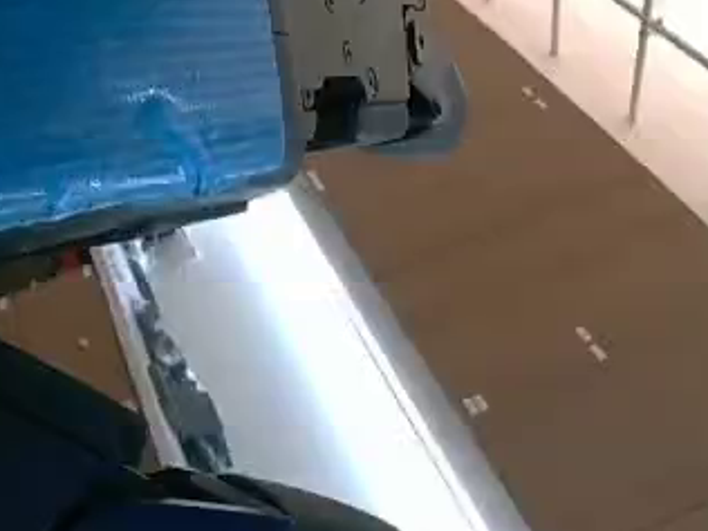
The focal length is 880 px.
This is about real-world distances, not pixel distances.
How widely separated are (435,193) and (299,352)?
0.644m

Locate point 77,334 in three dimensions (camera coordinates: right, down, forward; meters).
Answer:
(-0.802, 0.201, 2.501)

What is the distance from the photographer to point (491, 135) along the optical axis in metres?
2.913

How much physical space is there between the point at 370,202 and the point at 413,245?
0.241 m

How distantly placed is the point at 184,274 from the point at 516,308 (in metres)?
1.223

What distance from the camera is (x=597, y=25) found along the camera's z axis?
3.606 m

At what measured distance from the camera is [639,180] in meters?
2.671

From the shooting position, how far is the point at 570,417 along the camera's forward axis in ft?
6.956

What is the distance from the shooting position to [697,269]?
2390 mm

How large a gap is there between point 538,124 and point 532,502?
4.526 feet

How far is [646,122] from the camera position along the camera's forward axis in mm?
3219

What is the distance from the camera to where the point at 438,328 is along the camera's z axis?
2.382 meters

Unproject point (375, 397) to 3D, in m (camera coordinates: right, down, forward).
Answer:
(0.060, 0.387, 2.544)

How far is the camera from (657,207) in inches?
101.50

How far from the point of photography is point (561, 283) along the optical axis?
2.431 metres

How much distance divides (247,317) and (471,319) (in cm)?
81.3

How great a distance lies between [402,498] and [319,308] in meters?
0.743

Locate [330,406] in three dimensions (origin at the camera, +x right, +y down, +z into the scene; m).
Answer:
(-0.070, 0.415, 2.551)
